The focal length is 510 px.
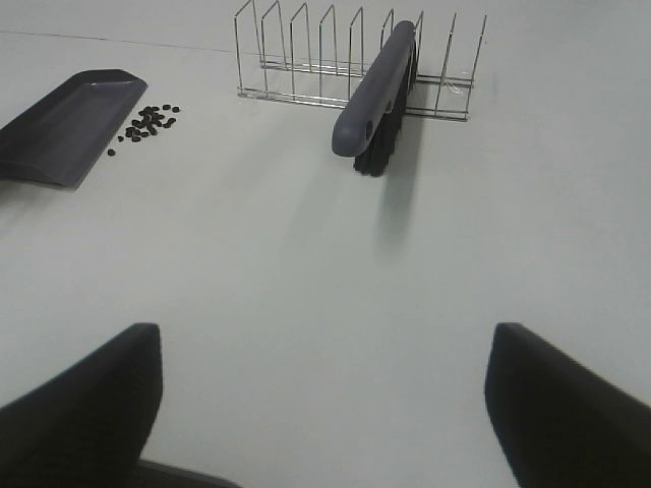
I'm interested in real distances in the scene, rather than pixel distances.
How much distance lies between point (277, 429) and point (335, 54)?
1.817ft

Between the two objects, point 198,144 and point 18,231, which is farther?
point 198,144

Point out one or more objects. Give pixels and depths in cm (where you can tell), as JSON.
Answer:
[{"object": "brush", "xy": [377, 96], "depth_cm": 43.4}, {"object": "beans", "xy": [146, 120], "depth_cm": 63.6}, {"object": "wire rack", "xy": [305, 61]}]

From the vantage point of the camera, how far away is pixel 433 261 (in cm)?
46.6

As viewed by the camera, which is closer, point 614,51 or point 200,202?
point 200,202

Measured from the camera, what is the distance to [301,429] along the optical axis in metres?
0.362

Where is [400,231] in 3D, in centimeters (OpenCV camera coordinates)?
(7.2, 0.5, 49.5)

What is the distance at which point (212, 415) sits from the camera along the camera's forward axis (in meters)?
0.371

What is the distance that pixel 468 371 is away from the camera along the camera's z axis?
1.280ft

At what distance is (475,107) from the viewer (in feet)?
2.114

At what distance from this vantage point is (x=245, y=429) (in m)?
0.363

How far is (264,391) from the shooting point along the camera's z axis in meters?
0.382

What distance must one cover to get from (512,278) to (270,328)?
0.216m

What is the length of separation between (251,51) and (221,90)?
0.111 meters

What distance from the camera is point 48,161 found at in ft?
1.905

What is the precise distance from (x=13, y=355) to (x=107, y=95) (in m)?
0.388

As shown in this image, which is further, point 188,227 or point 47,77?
point 47,77

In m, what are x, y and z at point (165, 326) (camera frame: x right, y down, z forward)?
(-0.133, 0.084, 0.423)
